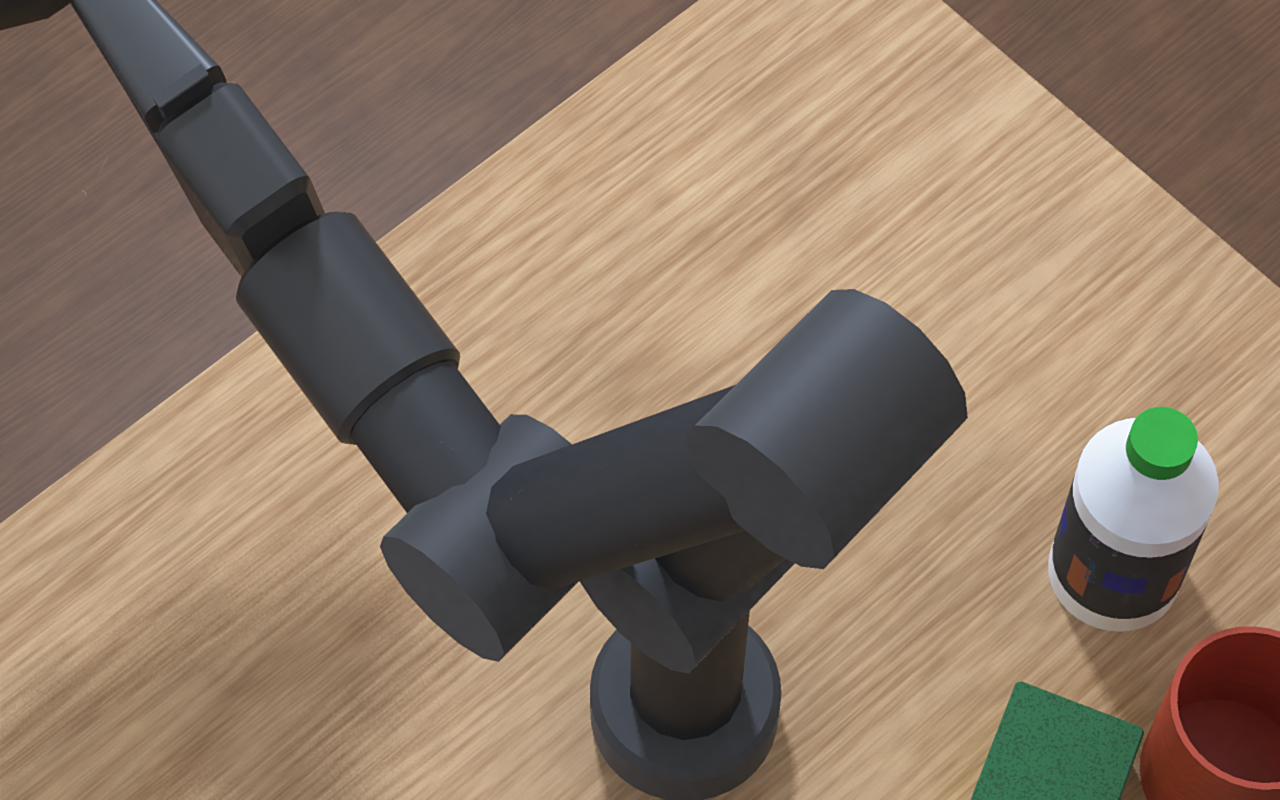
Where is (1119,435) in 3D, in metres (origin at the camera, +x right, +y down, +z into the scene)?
(0.217, 0.016, 1.282)

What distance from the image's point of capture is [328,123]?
234.4 cm

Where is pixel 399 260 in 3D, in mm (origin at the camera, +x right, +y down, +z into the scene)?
(-124, -72, 1458)

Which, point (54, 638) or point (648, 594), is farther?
point (54, 638)

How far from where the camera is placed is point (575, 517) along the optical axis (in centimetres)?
106.2

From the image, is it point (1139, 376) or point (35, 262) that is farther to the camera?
point (35, 262)

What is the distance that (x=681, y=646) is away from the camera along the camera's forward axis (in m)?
1.16

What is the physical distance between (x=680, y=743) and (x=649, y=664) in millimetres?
73

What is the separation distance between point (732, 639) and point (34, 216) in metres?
1.24

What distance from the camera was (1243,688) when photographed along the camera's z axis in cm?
132.7

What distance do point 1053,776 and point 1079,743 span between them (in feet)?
0.07

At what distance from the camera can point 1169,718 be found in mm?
1259

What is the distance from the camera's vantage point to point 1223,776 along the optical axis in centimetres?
124.0

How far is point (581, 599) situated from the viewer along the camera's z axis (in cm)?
136.9

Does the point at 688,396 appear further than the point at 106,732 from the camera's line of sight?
Yes

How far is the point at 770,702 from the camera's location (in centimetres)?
130.7

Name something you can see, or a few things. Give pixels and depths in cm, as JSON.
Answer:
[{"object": "bottle", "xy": [1133, 520], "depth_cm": 127.2}]

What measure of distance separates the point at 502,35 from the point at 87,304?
418 mm
